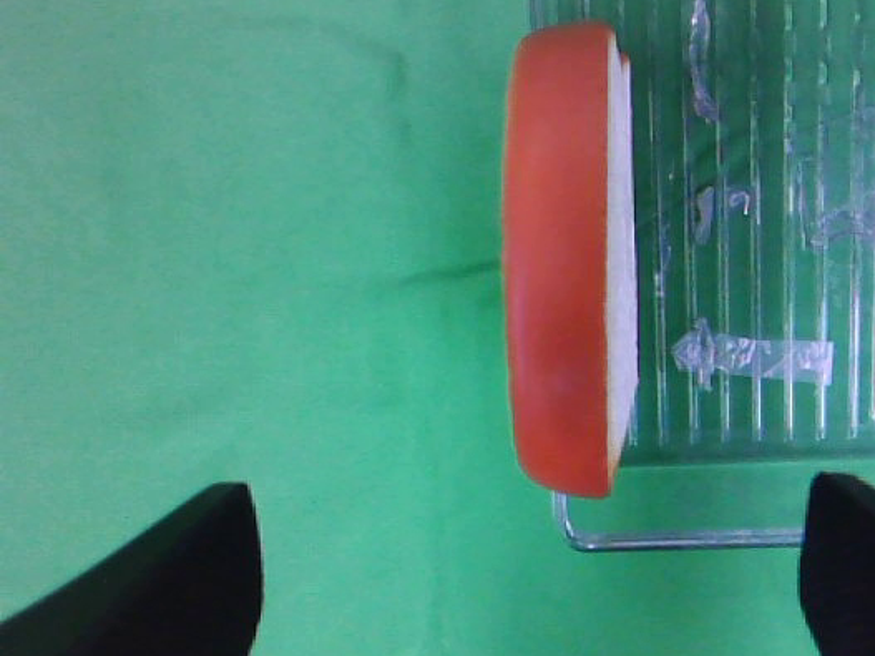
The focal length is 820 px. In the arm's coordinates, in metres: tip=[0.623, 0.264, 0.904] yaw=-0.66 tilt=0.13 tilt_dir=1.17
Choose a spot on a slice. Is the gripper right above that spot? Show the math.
Slice: at (571, 258)
Where the gripper would land: (530, 440)
Offset right in the image ≈ 0.007 m
Offset up in the image ≈ 0.036 m
Image right, in the arm's axes = (cos(yaw), sin(yaw)) = (cos(-0.66), sin(-0.66)) = (0.790, -0.613)
Image up, in the arm's axes = (-sin(yaw), cos(yaw)) = (0.613, 0.790)
Move = offset right · image right + offset up · image up = 0.007 · (0.790, -0.613) + 0.036 · (0.613, 0.790) = (0.028, 0.024) m
Goal = tip + move = (0.623, 0.264) + (0.028, 0.024) = (0.651, 0.288) m
Distance to move = √(0.028² + 0.024²) = 0.037 m
Lined up (within 0.02 m)? 0.037 ≥ 0.02, so no
